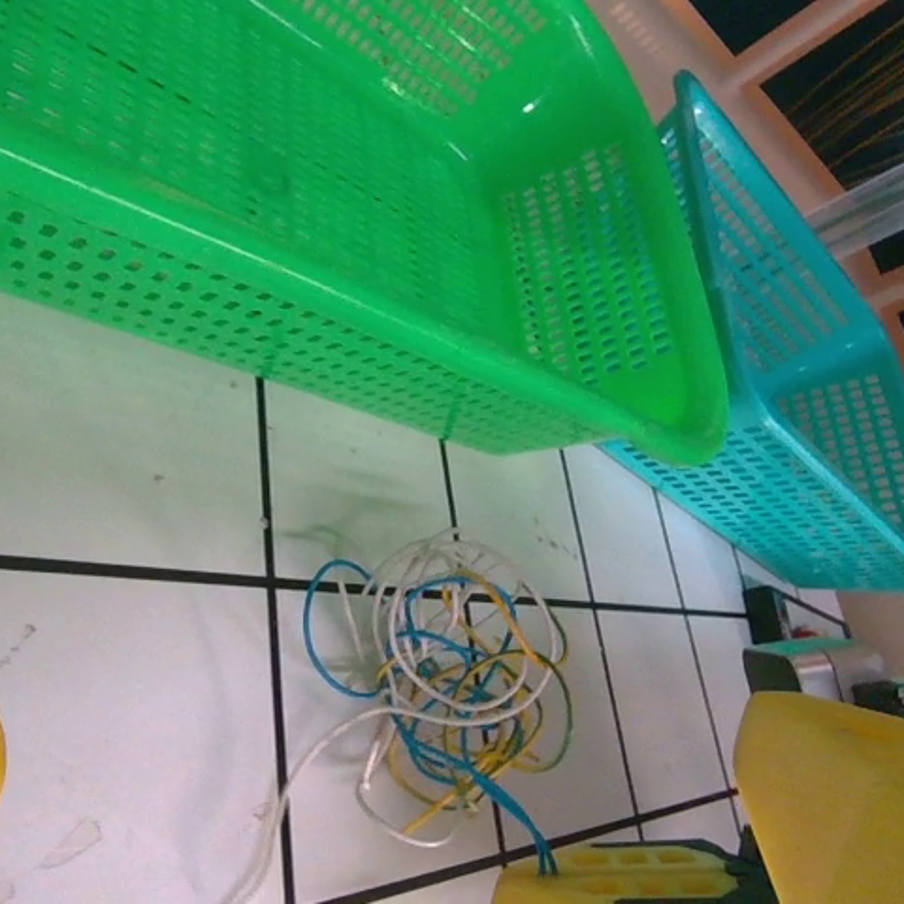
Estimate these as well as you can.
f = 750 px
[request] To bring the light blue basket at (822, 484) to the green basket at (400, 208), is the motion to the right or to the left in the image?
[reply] Left.
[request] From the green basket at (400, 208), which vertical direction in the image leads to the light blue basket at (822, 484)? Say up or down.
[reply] Down.
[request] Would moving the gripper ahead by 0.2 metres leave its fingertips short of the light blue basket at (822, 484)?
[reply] Yep.
